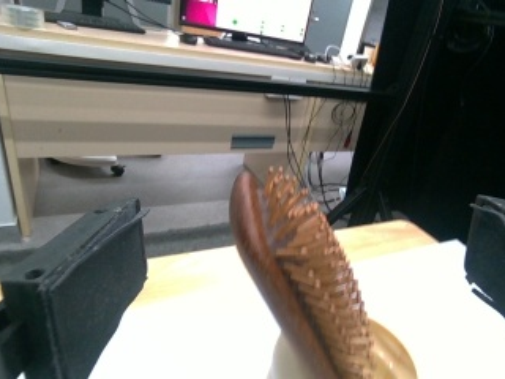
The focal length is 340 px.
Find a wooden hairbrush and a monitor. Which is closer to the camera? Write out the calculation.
Wooden hairbrush: pixel (292, 256), depth ≈ 13.6 cm
Monitor: pixel (264, 19), depth ≈ 160.5 cm
Comparison: 13.6 < 160.5
Answer: wooden hairbrush
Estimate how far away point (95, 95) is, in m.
1.179
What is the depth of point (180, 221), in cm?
156.8
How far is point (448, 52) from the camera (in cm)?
127.0
